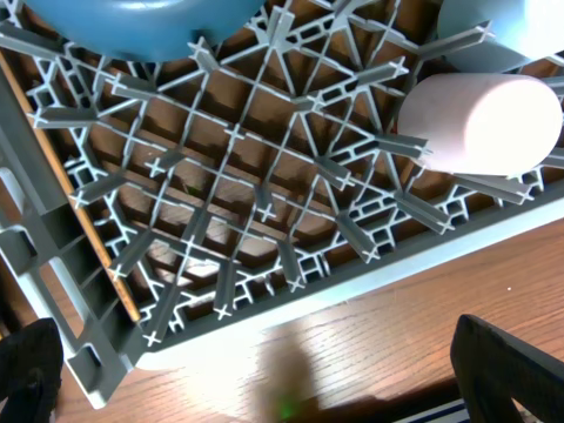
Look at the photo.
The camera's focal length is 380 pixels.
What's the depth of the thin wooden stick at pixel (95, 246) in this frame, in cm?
The depth is 31.8 centimetres.
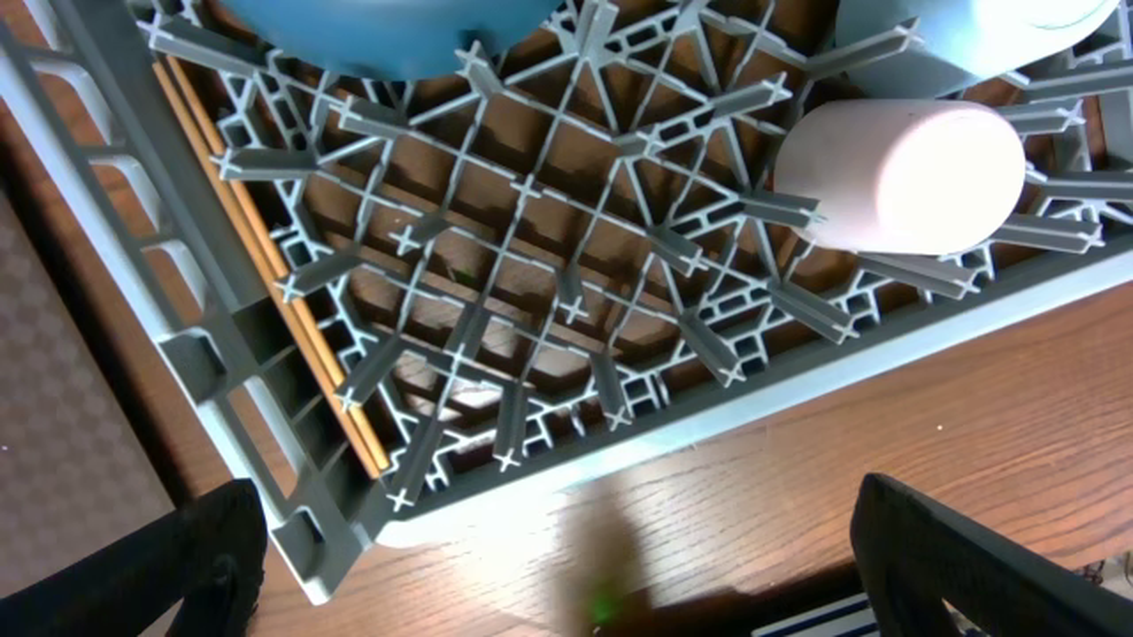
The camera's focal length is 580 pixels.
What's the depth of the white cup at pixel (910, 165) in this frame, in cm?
The depth is 21.3 centimetres.
